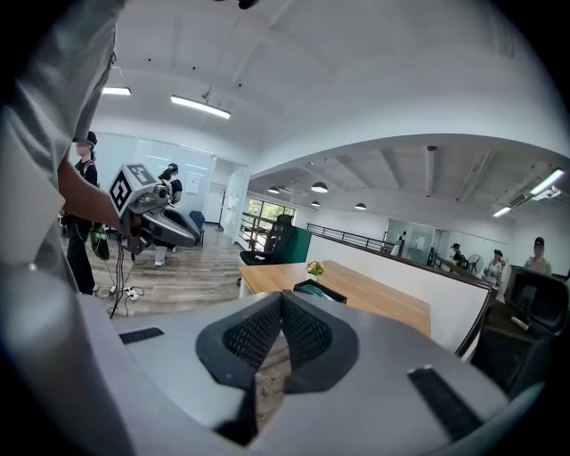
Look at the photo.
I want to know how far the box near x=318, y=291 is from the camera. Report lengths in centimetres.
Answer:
52.4 cm
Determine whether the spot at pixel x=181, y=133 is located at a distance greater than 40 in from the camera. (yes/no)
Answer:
Yes
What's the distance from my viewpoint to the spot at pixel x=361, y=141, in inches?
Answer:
50.2 in
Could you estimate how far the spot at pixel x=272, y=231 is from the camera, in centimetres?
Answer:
230.8 cm
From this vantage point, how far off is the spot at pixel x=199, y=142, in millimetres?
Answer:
2802 mm
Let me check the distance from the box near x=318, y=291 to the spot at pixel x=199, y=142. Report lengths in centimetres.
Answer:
406.0 cm
